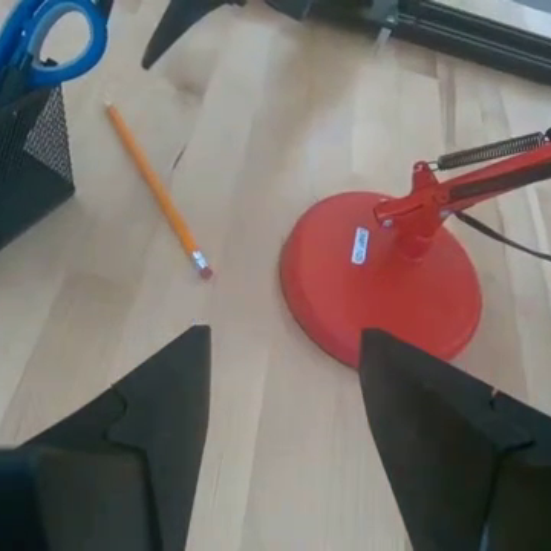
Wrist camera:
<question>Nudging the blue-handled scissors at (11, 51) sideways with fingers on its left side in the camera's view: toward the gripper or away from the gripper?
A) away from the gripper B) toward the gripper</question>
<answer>B</answer>
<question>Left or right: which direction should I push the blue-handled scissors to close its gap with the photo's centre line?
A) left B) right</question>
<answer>B</answer>
